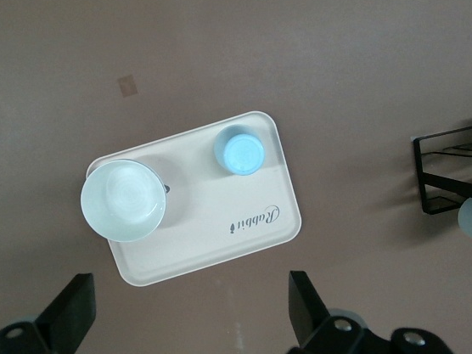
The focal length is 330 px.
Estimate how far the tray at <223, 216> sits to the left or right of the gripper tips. About 2.5 cm to the right.
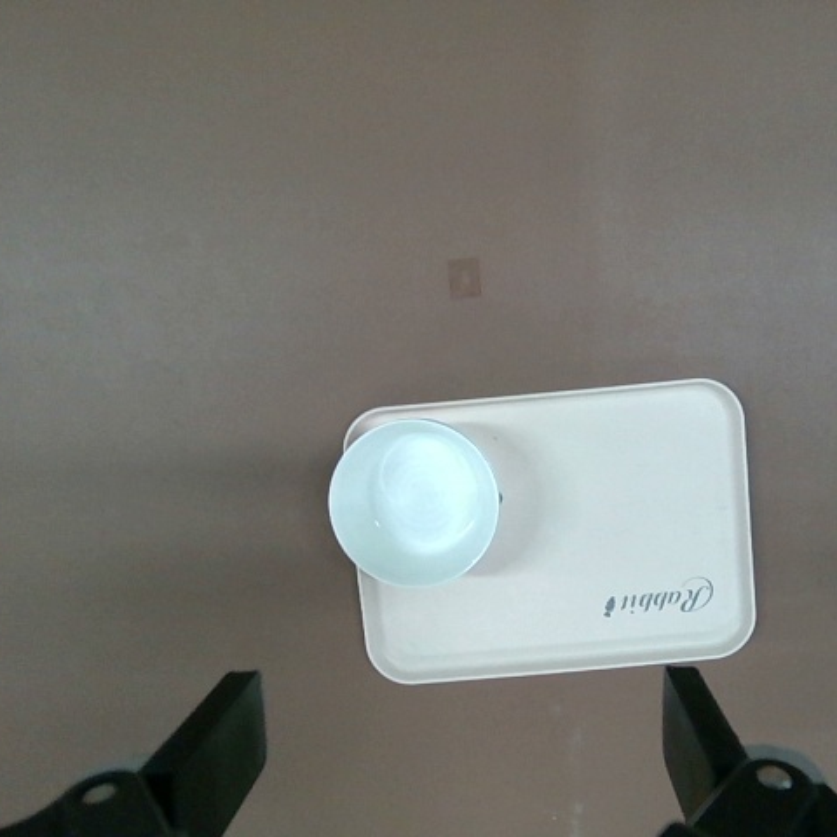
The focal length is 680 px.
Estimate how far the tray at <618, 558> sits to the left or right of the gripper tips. About 9.5 cm to the right.
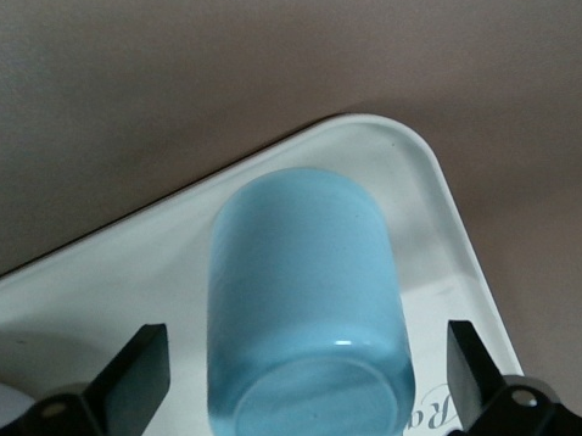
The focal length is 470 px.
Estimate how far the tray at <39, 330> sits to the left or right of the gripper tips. About 11.8 cm to the left.
